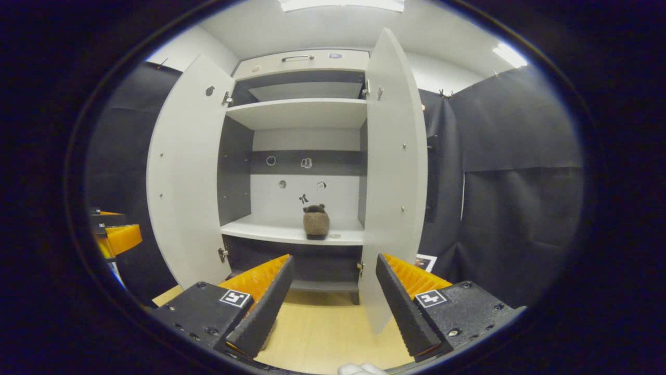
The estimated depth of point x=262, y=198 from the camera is 0.726 m.
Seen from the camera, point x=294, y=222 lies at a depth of 0.633 m.
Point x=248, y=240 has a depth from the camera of 0.657 m.
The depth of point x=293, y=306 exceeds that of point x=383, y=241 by 0.172 m.
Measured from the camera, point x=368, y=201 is 0.408 m away.
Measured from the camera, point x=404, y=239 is 0.204 m away.
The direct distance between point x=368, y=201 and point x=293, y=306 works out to 0.508 m.
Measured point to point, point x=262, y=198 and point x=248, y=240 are 0.232 m apart.
